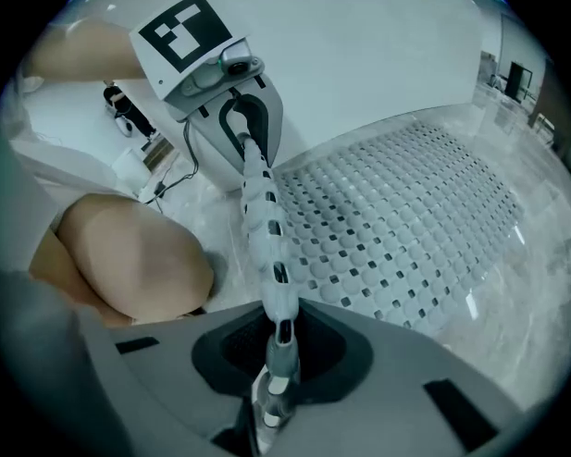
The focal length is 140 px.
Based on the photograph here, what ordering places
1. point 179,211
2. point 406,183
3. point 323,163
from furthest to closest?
point 179,211 → point 323,163 → point 406,183

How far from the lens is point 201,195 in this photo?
1.426 feet

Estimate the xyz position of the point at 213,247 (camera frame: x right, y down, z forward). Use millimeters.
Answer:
(-165, 43, 299)

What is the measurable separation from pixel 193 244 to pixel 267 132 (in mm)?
211

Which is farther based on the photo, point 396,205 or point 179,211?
point 179,211

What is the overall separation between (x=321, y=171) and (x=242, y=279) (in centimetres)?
27.0

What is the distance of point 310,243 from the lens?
20.7 cm

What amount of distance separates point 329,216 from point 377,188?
10.5 cm

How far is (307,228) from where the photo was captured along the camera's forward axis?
0.222 meters

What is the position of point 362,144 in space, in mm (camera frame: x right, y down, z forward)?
(188, -207, 288)

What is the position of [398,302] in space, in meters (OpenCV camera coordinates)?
(0.135, 0.088, 0.129)

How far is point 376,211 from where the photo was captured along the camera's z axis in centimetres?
19.2

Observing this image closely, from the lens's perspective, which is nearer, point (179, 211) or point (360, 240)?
point (360, 240)

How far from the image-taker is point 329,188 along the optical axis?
0.824 feet

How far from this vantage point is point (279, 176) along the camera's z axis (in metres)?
0.325

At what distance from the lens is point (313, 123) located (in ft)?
0.940

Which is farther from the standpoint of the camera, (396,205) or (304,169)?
(304,169)

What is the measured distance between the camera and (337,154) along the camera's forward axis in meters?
0.297

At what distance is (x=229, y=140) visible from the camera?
0.146 meters

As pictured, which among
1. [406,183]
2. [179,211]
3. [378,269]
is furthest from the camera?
[179,211]

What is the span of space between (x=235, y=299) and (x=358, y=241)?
22.0cm

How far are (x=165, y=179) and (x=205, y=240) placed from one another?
84.5cm

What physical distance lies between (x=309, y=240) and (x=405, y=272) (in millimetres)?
141
